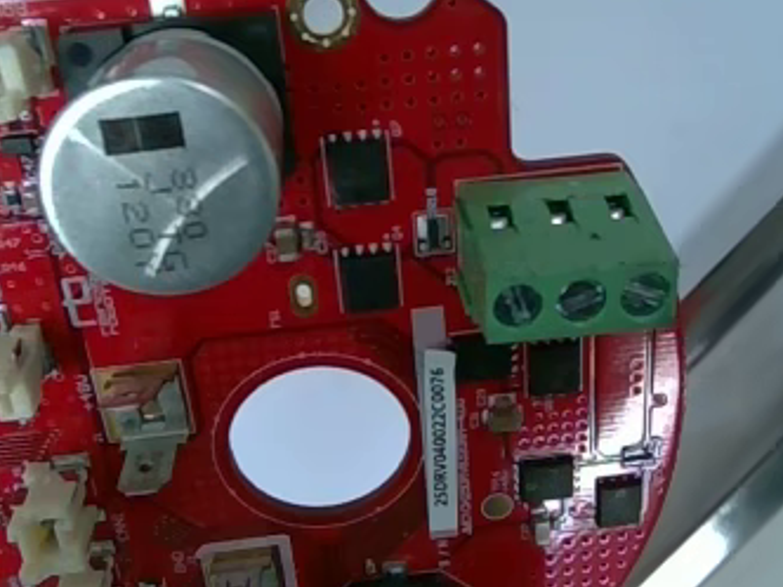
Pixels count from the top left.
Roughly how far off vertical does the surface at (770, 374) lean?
18 degrees.
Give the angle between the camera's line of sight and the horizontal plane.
65 degrees.
